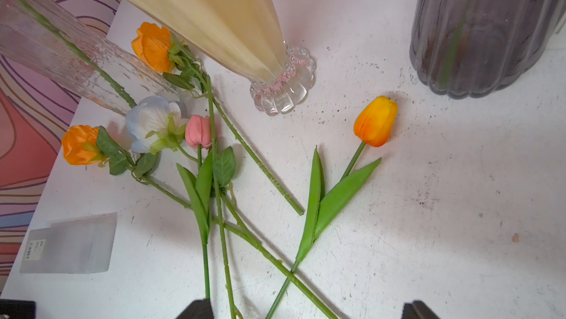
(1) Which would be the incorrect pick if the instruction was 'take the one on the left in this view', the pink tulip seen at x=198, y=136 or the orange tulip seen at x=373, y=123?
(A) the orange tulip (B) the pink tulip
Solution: A
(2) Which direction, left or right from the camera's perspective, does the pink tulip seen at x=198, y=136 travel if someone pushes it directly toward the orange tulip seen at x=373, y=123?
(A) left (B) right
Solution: B
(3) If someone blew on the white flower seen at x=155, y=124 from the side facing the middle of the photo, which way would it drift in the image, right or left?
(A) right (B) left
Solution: B
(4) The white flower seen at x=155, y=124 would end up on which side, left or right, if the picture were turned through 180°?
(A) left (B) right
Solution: B
